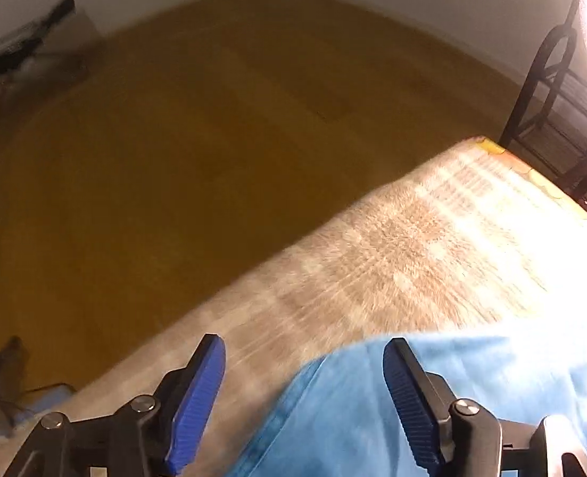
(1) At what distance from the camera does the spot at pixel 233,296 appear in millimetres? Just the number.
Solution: 200
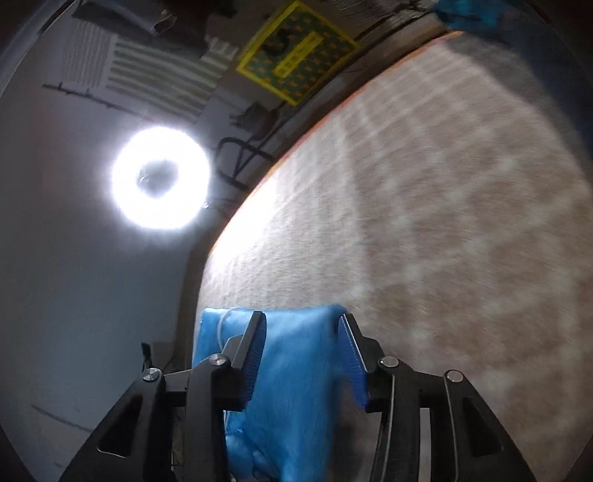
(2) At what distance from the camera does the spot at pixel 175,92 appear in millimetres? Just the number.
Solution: 643
